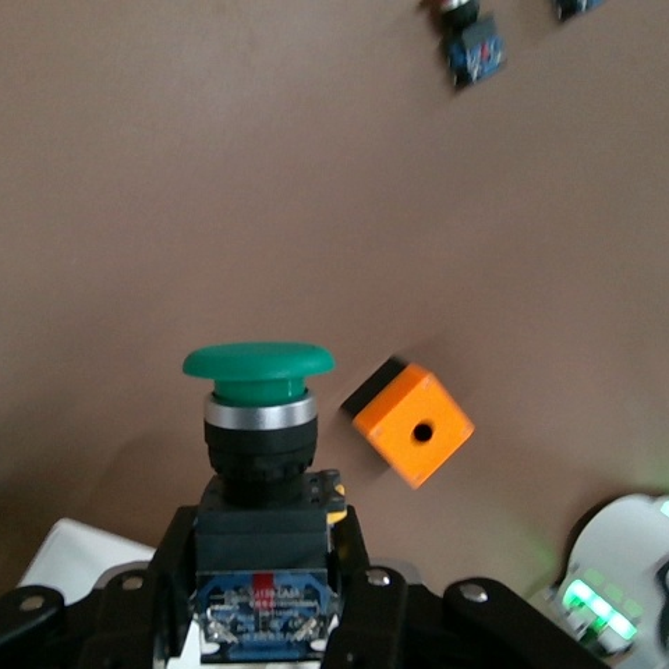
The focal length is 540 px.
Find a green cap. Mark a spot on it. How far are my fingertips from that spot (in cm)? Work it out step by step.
Where the fingertips would meet: at (266, 533), depth ~ 16.4 cm
Green cap: at (252, 372), depth ~ 13.2 cm
Forward = object depth - fingertip depth = 13.2 - 16.4 = -3.2 cm
Right of the fingertips ~ -0.1 cm
Down from the fingertips ~ -5.1 cm
Straight-line distance = sqrt(forward**2 + right**2 + down**2) = sqrt((-3.2)**2 + (-0.1)**2 + (-5.1)**2) = 6.0 cm
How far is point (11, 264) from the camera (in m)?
0.386
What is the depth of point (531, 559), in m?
0.630
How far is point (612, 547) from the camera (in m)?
0.606
